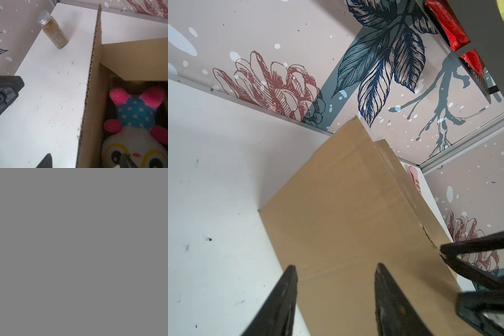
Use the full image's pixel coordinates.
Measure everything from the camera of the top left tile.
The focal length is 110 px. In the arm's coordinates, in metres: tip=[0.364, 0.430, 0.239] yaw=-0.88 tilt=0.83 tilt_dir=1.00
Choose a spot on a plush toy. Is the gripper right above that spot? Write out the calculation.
Plush toy: pixel (136, 135)
Going straight down, the gripper lands at: (107, 144)
Gap right in the image ≈ 0.054 m
Gap up in the image ≈ 0.015 m
Image right, in the arm's axes = (cos(yaw), sin(yaw)) = (cos(-0.88), sin(-0.88)) = (0.637, -0.771)
Image up, in the arm's axes = (-sin(yaw), cos(yaw)) = (0.771, 0.637)
Move = gap right × image right + gap up × image up = 0.054 × (0.637, -0.771) + 0.015 × (0.771, 0.637) = (0.046, -0.032) m
New position = tip + move = (0.364, 0.430) + (0.046, -0.032) = (0.410, 0.398) m
Length of the move = √(0.046² + (-0.032)²) = 0.056 m
Lined up (within 0.02 m)? 0.056 ≥ 0.02, so no
